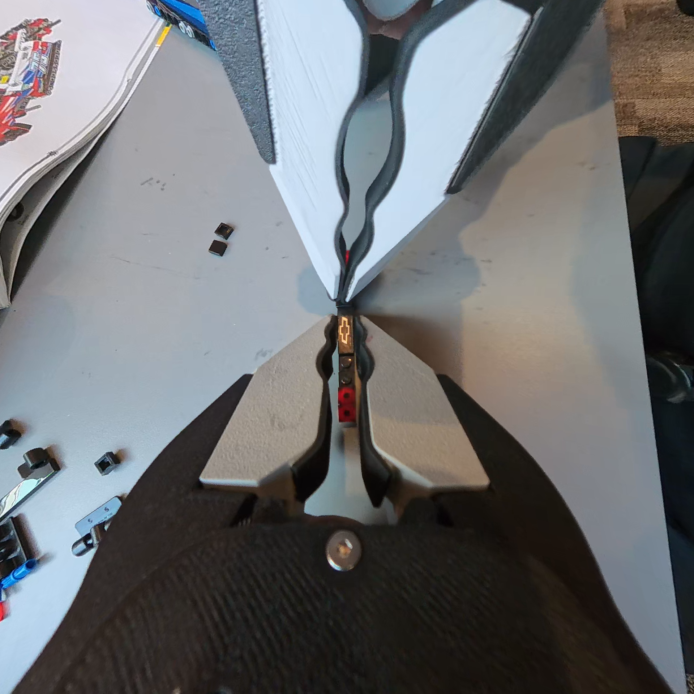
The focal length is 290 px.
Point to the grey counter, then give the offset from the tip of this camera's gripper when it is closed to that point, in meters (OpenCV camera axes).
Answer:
[157, 300], offset (-0.110, -0.012, 0.017)

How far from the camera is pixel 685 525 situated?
190mm

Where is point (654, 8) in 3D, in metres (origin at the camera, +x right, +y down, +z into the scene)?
(1.087, -1.195, 1.029)

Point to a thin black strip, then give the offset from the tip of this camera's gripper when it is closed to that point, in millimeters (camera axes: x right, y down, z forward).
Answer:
(346, 351), offset (0, 17, -8)

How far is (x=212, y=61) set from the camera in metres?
0.209

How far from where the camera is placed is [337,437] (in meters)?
0.142

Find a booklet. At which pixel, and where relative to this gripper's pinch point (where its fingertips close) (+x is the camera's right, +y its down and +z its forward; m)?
(56, 97), offset (-0.209, -0.165, 0.058)

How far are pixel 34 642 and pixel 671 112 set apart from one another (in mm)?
1685

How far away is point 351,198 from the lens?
17.3 cm

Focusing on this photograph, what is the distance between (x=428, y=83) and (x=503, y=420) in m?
0.130

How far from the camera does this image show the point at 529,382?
14.0cm

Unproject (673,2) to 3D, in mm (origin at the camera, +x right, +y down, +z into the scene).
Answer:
(1152, -1216, 1028)

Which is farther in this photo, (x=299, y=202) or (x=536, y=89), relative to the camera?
(x=299, y=202)

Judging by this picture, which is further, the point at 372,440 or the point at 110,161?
the point at 110,161

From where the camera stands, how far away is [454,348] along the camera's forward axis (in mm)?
147

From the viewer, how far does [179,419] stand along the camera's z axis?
5.96 inches

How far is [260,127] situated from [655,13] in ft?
6.017

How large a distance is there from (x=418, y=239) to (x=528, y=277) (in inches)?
2.39

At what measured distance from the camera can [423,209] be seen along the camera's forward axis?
9.9 cm

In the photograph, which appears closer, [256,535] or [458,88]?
[256,535]
